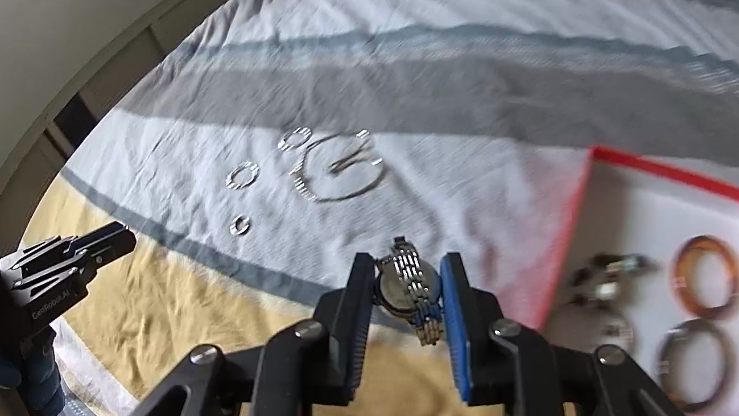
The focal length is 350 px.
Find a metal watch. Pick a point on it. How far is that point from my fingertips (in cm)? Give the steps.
Where the fingertips would meet: at (411, 268), depth ≈ 12.9 cm
Metal watch: at (408, 290), depth ≈ 11.2 cm
Ahead = object depth − fingertip depth = 11.2 − 12.9 = -1.7 cm
Right of the fingertips ≈ -0.1 cm
Down from the fingertips ≈ 0.3 cm
Total distance = √(ahead² + right² + down²) = √((-1.7)² + (-0.1)² + 0.3²) = 1.7 cm
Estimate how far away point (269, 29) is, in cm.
70.3
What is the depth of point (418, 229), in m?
0.299
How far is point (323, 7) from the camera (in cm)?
73.1
